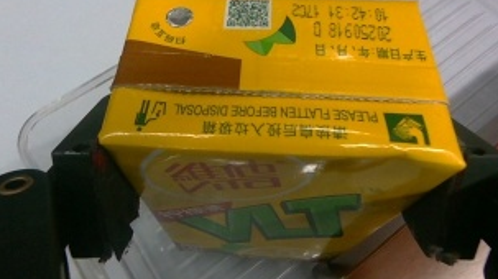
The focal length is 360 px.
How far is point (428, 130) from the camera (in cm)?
6.8
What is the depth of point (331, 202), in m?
0.085
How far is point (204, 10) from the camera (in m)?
0.082
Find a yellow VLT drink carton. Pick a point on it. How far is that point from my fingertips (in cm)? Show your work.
Where the fingertips would meet: pixel (258, 106), depth ≈ 11.2 cm
Yellow VLT drink carton: pixel (278, 137), depth ≈ 6.8 cm
Ahead = object depth - fingertip depth = 6.8 - 11.2 = -4.4 cm
Right of the fingertips ≈ 0.0 cm
Down from the fingertips ≈ 0.5 cm
Distance = √(ahead² + right² + down²) = √((-4.4)² + 0.0² + 0.5²) = 4.4 cm
